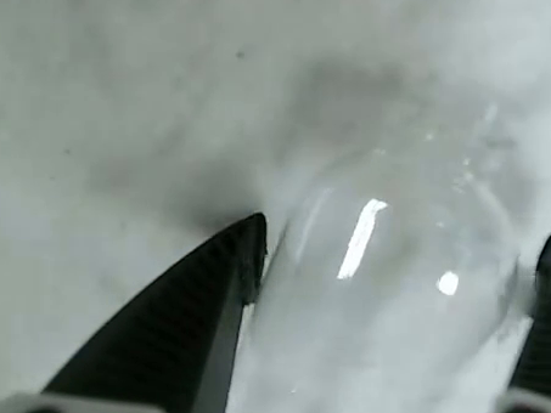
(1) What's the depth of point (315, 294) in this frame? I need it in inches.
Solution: roughly 5.8 in
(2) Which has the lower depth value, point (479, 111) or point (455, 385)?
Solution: point (479, 111)
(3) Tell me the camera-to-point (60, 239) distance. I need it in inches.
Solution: roughly 5.7 in
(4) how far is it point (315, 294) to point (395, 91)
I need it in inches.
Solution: roughly 2.2 in
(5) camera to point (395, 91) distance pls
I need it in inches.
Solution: roughly 5.2 in
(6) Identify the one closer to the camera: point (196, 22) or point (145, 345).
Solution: point (145, 345)
